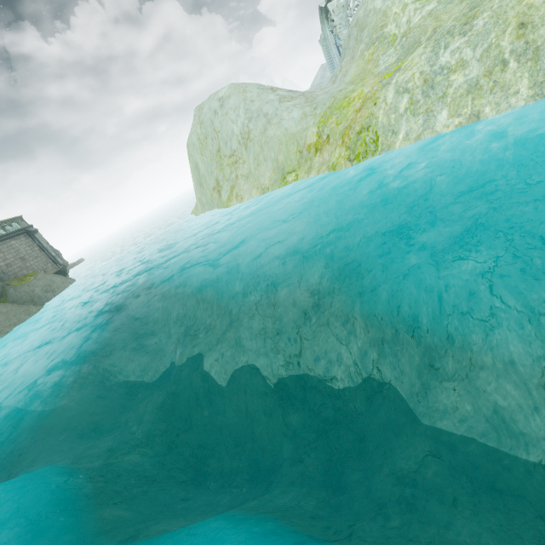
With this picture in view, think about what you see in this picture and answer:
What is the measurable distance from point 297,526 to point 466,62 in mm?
15747

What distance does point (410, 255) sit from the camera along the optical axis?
30.2 ft

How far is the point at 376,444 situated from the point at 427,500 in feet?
10.9

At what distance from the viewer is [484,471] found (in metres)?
6.81

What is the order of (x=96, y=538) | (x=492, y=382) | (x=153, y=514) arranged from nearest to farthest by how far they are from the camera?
(x=492, y=382)
(x=96, y=538)
(x=153, y=514)

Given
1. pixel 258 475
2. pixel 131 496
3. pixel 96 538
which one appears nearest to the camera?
pixel 96 538

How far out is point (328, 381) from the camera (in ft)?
40.2

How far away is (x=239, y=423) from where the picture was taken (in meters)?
14.3

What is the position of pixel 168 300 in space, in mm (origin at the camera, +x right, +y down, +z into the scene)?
(-9929, 2634, 25938)

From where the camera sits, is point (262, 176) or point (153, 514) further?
point (262, 176)

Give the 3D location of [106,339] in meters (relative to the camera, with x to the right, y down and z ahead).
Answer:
(-14.02, 5.66, 23.06)

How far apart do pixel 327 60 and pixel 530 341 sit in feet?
167

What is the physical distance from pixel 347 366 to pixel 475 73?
39.9 feet

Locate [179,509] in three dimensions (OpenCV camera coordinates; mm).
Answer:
(-3531, 8982, 10320)

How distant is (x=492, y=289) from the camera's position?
7.14 meters

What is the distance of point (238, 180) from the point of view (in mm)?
21750

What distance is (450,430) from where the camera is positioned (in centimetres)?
778

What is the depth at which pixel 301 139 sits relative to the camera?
17.0 m

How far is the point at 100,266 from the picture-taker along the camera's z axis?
2213 inches

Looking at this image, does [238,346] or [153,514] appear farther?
[238,346]

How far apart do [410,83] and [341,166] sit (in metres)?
4.24

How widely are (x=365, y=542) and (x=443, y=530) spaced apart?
5.69 ft

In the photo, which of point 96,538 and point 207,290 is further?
point 207,290
